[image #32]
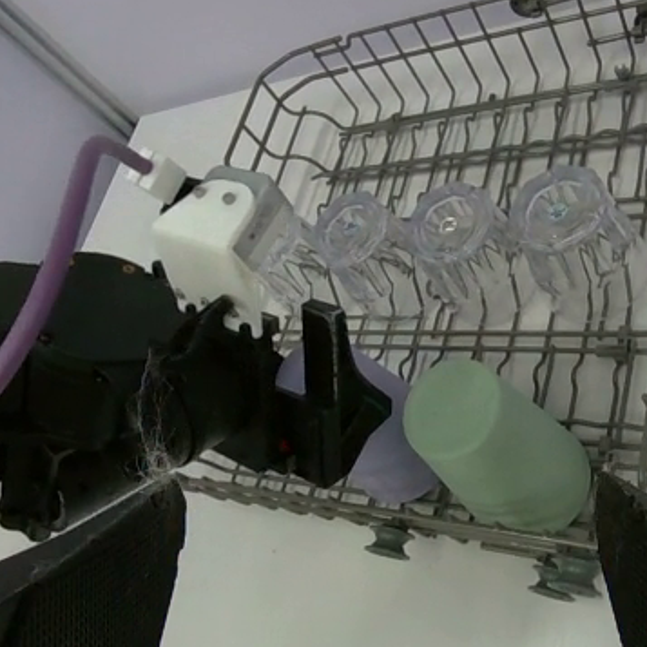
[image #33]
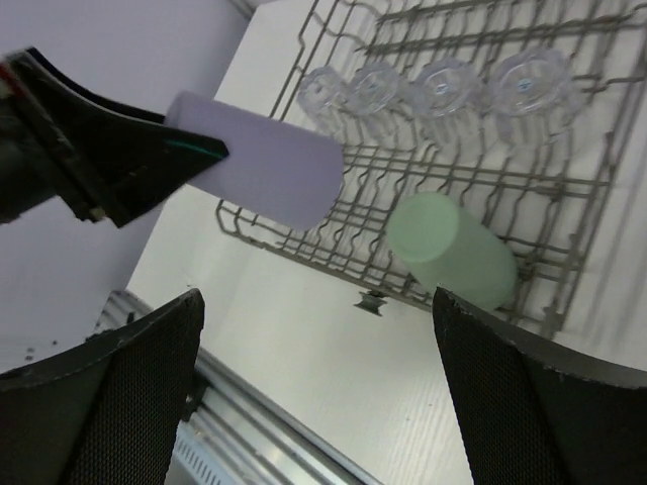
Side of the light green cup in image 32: right.
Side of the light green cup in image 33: right.
